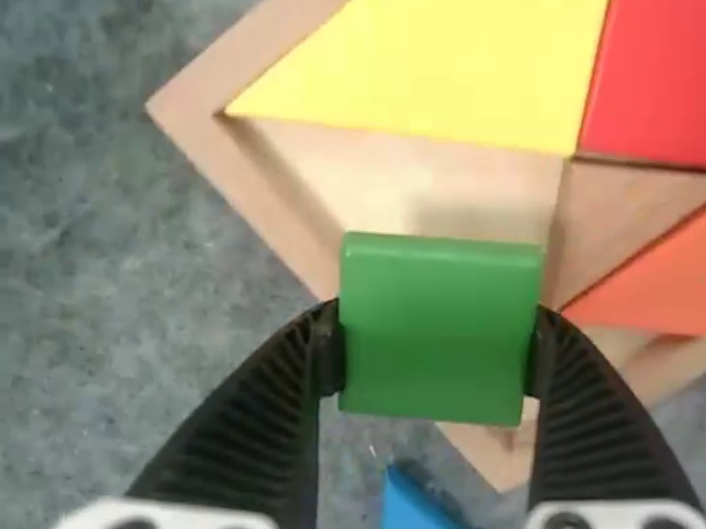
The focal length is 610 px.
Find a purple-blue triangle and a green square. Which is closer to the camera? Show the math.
Purple-blue triangle: pixel (415, 522), depth ~ 15.6 cm
Green square: pixel (436, 312), depth ~ 11.3 cm
Comparison: 11.3 < 15.6
Closer: green square
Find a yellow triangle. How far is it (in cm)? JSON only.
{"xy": [469, 43], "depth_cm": 11.5}
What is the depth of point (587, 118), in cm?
12.0
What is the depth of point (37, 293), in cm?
14.2
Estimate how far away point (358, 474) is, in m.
0.162
